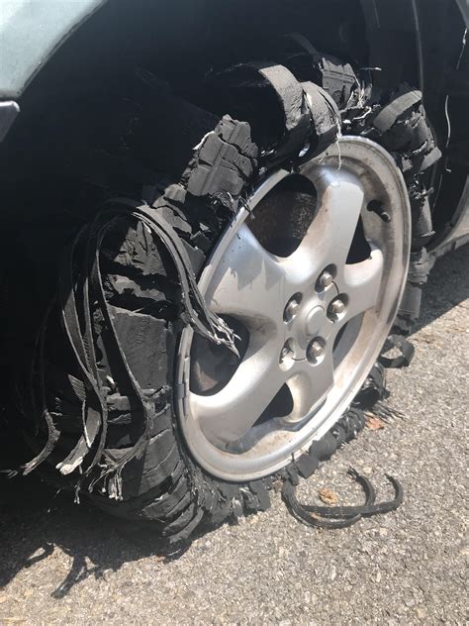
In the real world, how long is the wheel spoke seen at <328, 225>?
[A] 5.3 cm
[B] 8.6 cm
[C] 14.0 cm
C

